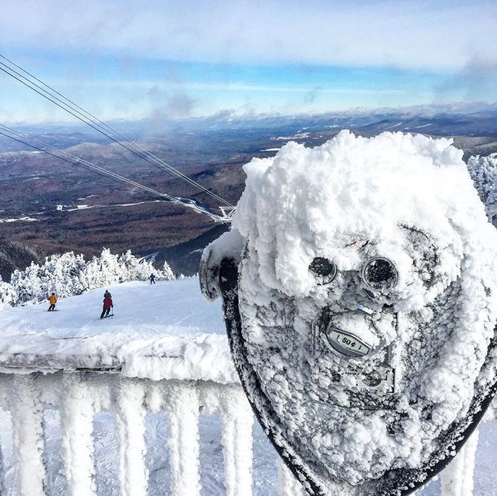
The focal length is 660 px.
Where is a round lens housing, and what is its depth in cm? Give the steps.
Location: (380, 273)
Opposite edges: (364, 265), (397, 281)
Apparent size = sqrt((397 - 364)^2 + (281 - 265)^2) = 37 px
Actual size: about 4.5 cm
Distance = focal length * actual size / apparent size = 660 * 4.5 / 37 = 80.3 cm
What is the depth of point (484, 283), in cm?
83.6
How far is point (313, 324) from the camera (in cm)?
86.1
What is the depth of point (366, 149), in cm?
83.3
